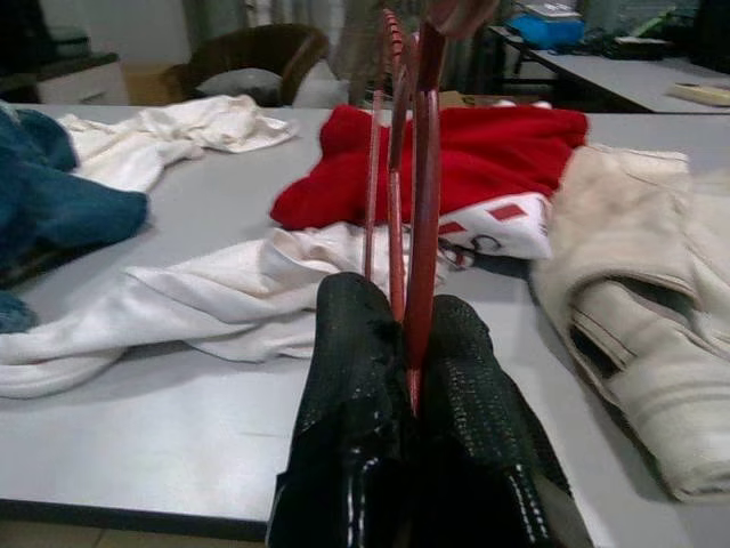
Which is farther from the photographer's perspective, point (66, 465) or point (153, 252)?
point (153, 252)

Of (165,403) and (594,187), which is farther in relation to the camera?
(594,187)

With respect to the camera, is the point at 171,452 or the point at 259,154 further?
the point at 259,154

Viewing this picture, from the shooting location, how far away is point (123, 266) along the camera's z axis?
359 mm

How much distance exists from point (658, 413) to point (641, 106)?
777mm

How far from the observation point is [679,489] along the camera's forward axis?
0.172 m

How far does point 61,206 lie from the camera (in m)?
0.336

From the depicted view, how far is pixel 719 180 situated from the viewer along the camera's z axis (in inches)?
15.53

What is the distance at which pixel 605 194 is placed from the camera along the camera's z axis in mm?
389

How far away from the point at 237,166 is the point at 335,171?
0.246 m

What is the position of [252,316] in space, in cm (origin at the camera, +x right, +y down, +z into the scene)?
(-6.1, 2.6, 26.6)

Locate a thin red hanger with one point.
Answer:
(423, 171)

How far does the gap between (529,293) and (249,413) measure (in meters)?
0.197

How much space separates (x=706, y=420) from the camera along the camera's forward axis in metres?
0.174

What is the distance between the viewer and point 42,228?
32.2 centimetres

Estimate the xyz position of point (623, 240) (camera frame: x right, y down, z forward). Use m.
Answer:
(0.164, -0.019, 0.285)

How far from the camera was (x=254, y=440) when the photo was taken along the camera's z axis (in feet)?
0.721

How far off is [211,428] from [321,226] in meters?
0.174
